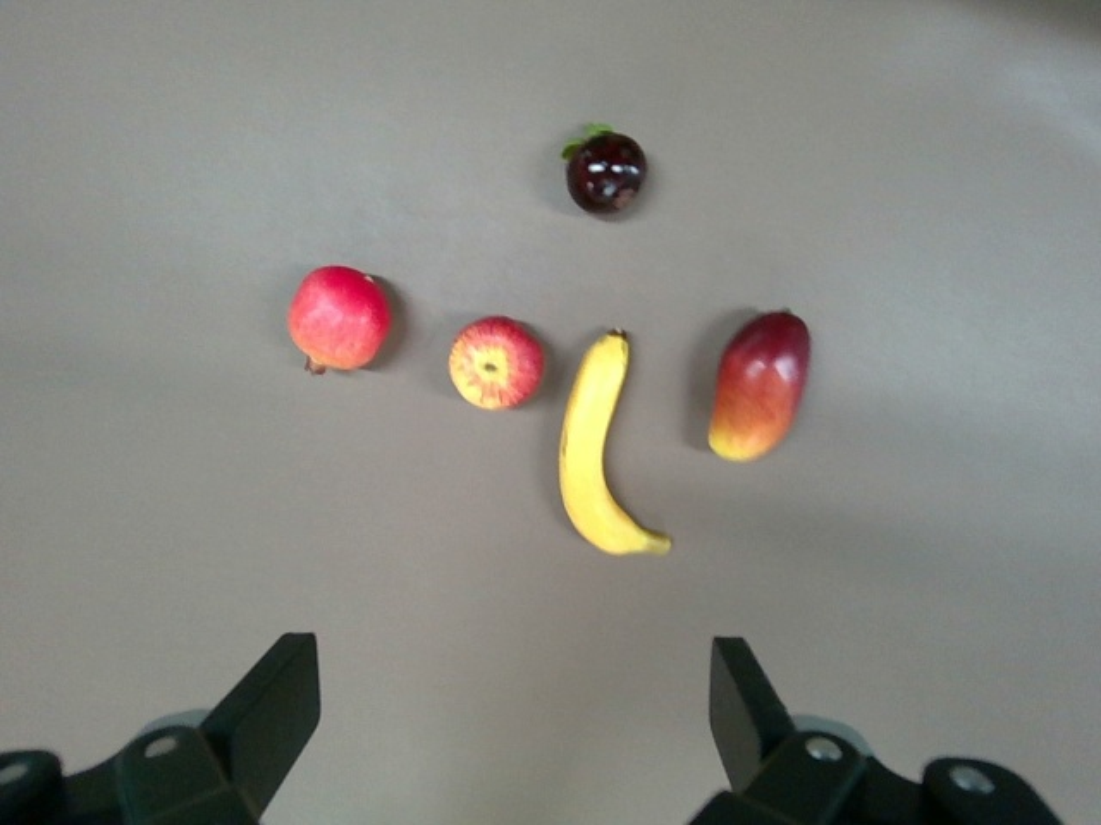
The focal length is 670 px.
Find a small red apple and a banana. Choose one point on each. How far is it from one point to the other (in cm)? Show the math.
Small red apple: at (494, 361), depth ≈ 50.0 cm
Banana: at (597, 516), depth ≈ 54.6 cm
Gap in the image plane ≈ 14.6 cm
Depth gap = 54.6 - 50.0 = 4.6 cm
Straight-line distance = sqrt(gap in the image plane^2 + depth gap^2) = sqrt(14.6^2 + 4.6^2) = 15.3 cm
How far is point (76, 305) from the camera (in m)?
0.570
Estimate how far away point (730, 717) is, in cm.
13.5
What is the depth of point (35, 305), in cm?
57.1
